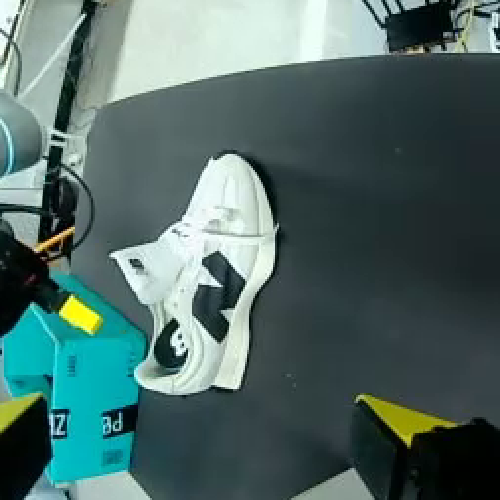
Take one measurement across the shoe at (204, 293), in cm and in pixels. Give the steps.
Physical size ≈ 23.1 cm
Opposite edges: (186, 207), (225, 390)
Size in pixels = √((225 − 186)² + (390 − 207)²) = 187 px
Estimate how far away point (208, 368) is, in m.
0.466
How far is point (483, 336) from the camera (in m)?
0.274
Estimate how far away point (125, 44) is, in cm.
257.0
